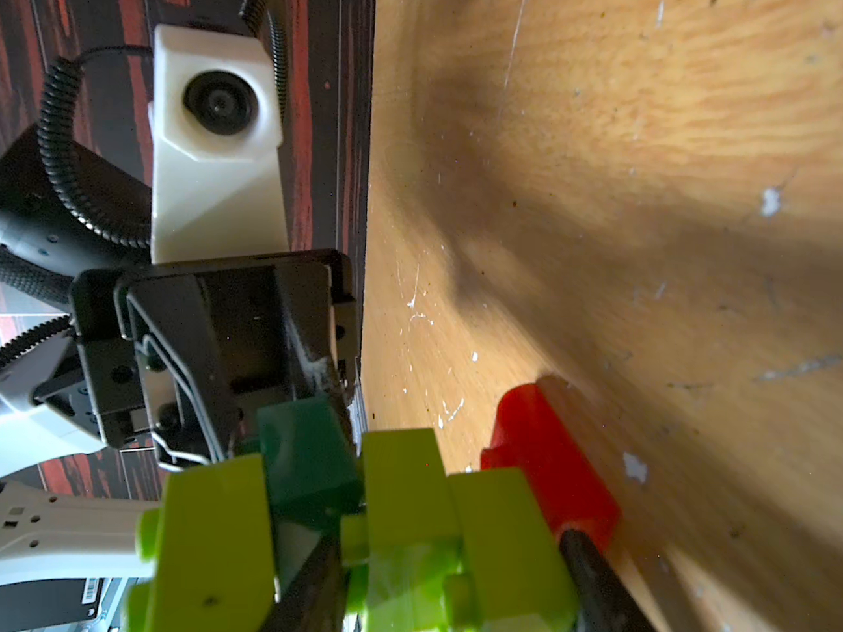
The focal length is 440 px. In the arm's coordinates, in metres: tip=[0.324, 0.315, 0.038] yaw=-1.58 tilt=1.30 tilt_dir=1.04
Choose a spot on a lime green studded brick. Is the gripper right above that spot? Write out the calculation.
Lime green studded brick: at (406, 532)
Spot straight below the gripper: (446, 557)
Offset right in the image: about 0.006 m, ignoring height (the point only appears left of the landing spot because of the viewpoint)
Offset up in the image: about 0.009 m
Image right, in the arm's axes = (cos(yaw), sin(yaw)) = (cos(-1.58), sin(-1.58)) = (-0.009, -1.000)
Image up, in the arm's axes = (-sin(yaw), cos(yaw)) = (1.000, -0.009)
Move = offset right * image right + offset up * image up = 0.006 * (-0.009, -1.000) + 0.009 * (1.000, -0.009) = (0.009, -0.006) m
Target = tip + move = (0.324, 0.315) + (0.009, -0.006) = (0.333, 0.309) m
Distance to move = sqrt(0.009^2 + (-0.006)^2) = 0.011 m
Lined up (within 0.02 m)? 0.011 < 0.02, so yes
